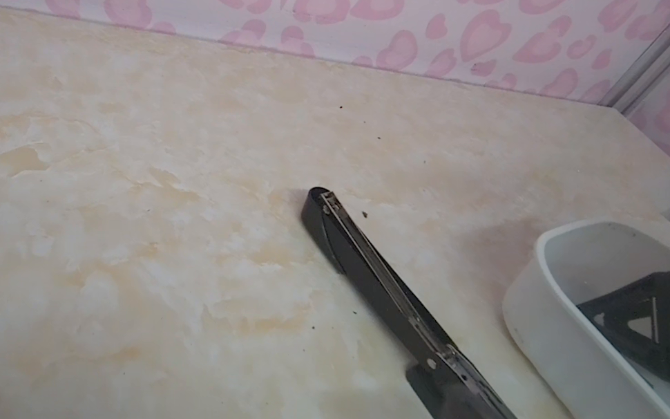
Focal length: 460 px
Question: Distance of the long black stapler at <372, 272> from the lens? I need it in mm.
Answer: The camera is 364 millimeters from the long black stapler at <372, 272>.

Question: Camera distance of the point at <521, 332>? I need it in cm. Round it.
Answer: 41 centimeters, roughly.

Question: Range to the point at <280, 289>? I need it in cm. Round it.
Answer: About 35 centimeters.

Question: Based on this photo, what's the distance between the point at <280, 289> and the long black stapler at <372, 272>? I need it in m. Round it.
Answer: It comes to 0.07 meters.

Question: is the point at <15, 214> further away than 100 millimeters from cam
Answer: Yes.

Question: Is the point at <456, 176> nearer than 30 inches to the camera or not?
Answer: Yes.

